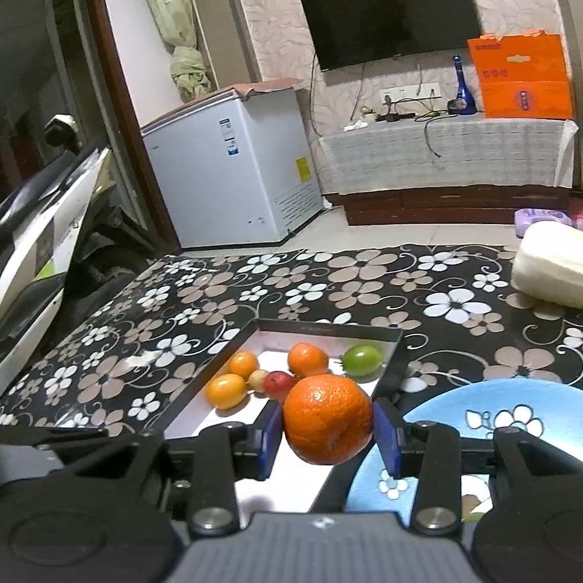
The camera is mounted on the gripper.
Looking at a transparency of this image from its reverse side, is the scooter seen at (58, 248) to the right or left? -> Right
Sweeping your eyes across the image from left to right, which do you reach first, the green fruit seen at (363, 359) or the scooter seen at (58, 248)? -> The scooter
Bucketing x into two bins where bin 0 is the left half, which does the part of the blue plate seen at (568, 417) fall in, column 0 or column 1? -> Column 1
